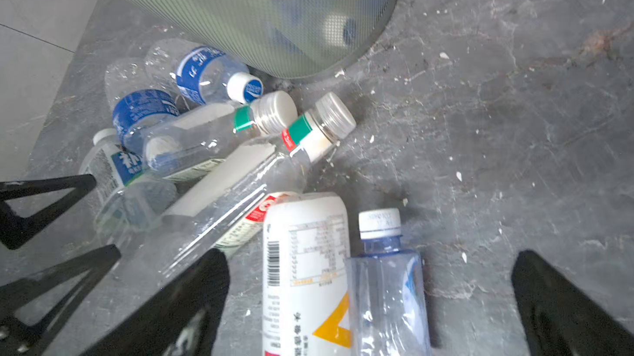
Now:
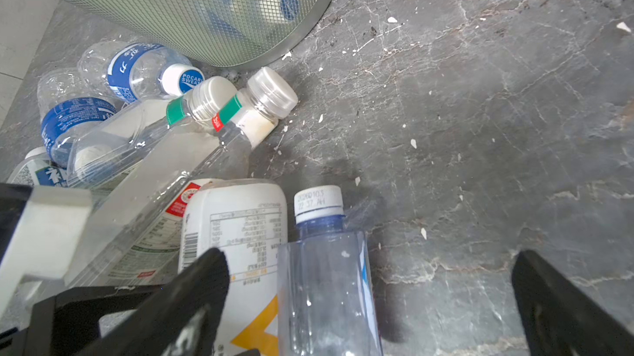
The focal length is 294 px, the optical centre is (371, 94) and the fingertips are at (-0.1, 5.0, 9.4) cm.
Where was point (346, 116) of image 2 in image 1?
[396, 141]
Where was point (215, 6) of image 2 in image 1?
[282, 27]
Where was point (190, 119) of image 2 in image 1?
[255, 127]
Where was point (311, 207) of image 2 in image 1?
[376, 227]
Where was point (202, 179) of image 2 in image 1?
[277, 192]
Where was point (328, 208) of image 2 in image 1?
[390, 229]
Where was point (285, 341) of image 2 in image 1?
[354, 334]
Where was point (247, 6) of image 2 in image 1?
[312, 30]
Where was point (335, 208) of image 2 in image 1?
[395, 230]
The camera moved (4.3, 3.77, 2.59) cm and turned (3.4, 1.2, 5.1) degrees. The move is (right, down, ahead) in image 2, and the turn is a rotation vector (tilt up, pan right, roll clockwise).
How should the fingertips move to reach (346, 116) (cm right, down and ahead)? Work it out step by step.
Match in image 1: (396, 141)
Lens distortion: small
With the camera's turn undone = (396, 141) rotated by (-3.4, -1.2, -5.1) degrees = (395, 157)
Parallax in x = 395 - 346 = 49 px
Pixels from centre = 395 - 371 = 24 px
Depth = (focal length × move right - pixels from centre × move ahead) / parallax = (294 × 4.3 - 24 × 2.59) / 49 = (1264.2 - 62.16) / 49 = 1202.04 / 49 = 24.5 cm
Right of the camera = (x - centre x) × depth / focal length = (346 - 371) × 24.5 / 294 = -2.1 cm
Down from the camera = (y - centre y) × depth / focal length = (116 - 94) × 24.5 / 294 = 1.8 cm
Offset = (right, down, depth) - fingertips = (-2.1, 1.8, 24.5) - (-0.1, 5.0, 9.4) = (-2.0, -3.2, 15.1) cm
Between the fingers? no
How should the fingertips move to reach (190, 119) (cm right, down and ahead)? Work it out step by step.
Match in image 1: (255, 127)
Lens distortion: small
With the camera's turn undone = (255, 127) rotated by (-3.4, -1.2, -5.1) degrees = (251, 156)
Parallax in x = 251 - 190 = 61 px
Pixels from centre = 251 - 371 = -120 px
Depth = (focal length × move right - pixels from centre × move ahead) / parallax = (294 × 4.3 - (-120) × 2.59) / 61 = (1264.2 - (-310.8)) / 61 = 1575 / 61 = 25.8 cm
Right of the camera = (x - centre x) × depth / focal length = (190 - 371) × 25.8 / 294 = -15.9 cm
Down from the camera = (y - centre y) × depth / focal length = (119 - 94) × 25.8 / 294 = 2.2 cm
Offset = (right, down, depth) - fingertips = (-15.9, 2.2, 25.8) - (-0.1, 5.0, 9.4) = (-15.8, -2.8, 16.4) cm
Between the fingers? no
